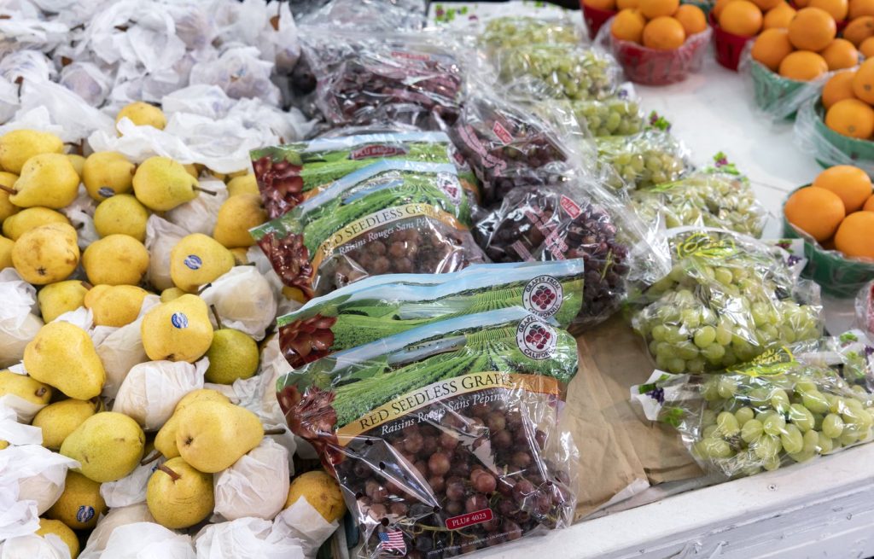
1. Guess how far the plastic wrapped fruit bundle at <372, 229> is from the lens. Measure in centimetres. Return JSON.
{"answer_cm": 97.2}
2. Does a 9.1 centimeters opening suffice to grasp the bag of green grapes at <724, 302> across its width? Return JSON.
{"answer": false}
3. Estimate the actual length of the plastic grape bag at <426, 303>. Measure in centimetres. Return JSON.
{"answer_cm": 29.7}
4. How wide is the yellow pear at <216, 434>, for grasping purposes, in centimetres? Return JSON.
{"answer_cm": 8.1}
